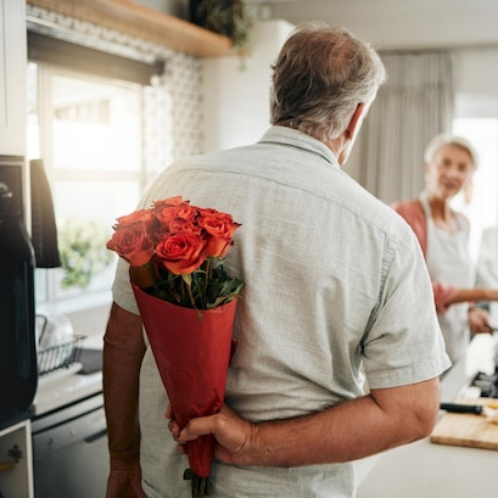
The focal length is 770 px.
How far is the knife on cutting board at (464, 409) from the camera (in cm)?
204.1
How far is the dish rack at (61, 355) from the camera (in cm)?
268.6
